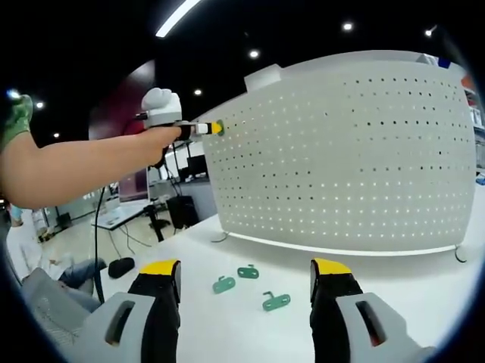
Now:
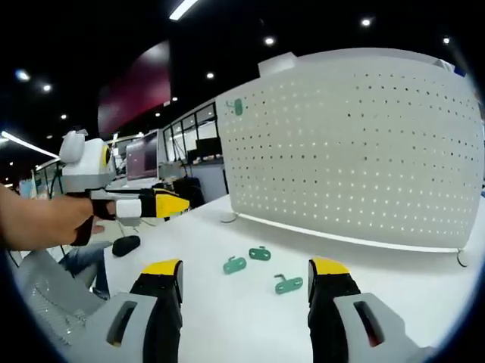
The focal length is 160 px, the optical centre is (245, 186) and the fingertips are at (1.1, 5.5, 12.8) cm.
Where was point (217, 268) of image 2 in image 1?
[208, 287]
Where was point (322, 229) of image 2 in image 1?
[314, 244]
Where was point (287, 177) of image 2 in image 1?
[275, 194]
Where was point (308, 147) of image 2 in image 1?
[297, 163]
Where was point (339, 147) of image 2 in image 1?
[332, 161]
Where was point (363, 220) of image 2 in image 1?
[358, 232]
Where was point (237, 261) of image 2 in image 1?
[227, 280]
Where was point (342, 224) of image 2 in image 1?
[335, 238]
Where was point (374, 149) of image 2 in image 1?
[368, 159]
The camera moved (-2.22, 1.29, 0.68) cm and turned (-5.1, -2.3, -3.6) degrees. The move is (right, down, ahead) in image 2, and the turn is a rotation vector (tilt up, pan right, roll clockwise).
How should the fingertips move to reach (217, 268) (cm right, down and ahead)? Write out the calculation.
Match in image 1: (208, 287)
Lens distortion: too large to triangulate
Depth ≈ 27.7 cm
Right of the camera ≈ -5.3 cm
Down from the camera ≈ 15.6 cm
Offset = (right, down, depth) - fingertips = (-5.3, 15.6, 27.7) - (1.1, 5.5, 12.8) = (-6.4, 10.1, 14.9) cm
Between the fingers? no
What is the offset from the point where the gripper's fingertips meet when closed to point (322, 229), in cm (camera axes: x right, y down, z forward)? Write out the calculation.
Match in image 1: (314, 244)
Lens distortion: too large to triangulate
Depth ≈ 31.9 cm
Right of the camera ≈ 17.2 cm
Down from the camera ≈ 9.5 cm
Offset = (right, down, depth) - fingertips = (17.2, 9.5, 31.9) - (1.1, 5.5, 12.8) = (16.1, 4.0, 19.1) cm
Between the fingers? no
